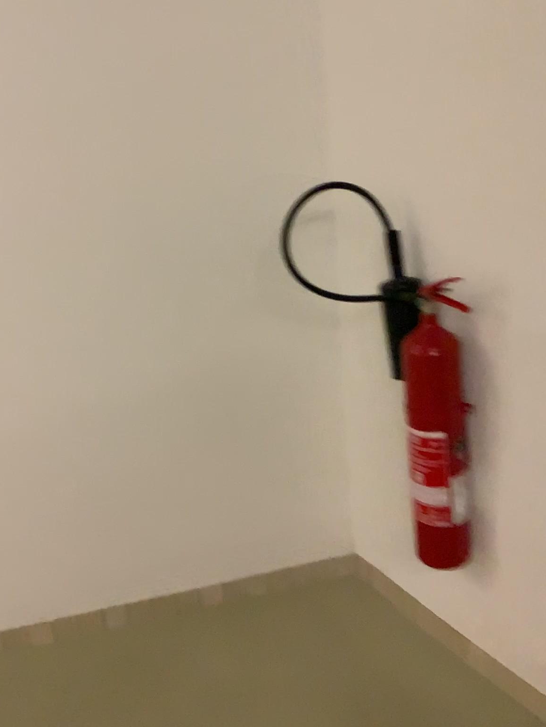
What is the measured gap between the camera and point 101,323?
2097 mm

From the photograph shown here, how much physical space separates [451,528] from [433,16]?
1.19 metres

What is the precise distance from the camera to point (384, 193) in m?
1.97

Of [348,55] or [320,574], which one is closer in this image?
[348,55]

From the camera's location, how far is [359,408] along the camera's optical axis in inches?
88.4

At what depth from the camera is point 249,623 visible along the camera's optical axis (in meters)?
2.32

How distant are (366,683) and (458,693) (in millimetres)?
232

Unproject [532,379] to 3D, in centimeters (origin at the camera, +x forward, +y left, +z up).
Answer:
(167, -56, -3)

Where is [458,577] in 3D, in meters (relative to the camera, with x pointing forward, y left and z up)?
(2.07, -0.49, -0.57)

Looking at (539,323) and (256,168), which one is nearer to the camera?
(539,323)

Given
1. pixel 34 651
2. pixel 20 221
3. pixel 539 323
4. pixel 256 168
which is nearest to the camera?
pixel 539 323

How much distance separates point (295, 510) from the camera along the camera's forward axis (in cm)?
242

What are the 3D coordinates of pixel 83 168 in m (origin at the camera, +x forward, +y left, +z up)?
(1.97, 0.50, 0.52)

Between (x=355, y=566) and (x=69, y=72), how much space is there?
1.73m

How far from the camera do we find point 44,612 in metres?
2.27

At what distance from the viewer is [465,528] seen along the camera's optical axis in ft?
6.20

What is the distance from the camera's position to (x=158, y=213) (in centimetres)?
206

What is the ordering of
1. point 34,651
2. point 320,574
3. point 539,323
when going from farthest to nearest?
point 320,574, point 34,651, point 539,323

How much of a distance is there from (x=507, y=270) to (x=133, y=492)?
4.13ft

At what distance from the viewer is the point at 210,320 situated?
2.18 m

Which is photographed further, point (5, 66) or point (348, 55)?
point (348, 55)

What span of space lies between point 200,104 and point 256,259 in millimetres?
461

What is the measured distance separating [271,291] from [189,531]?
2.57 ft
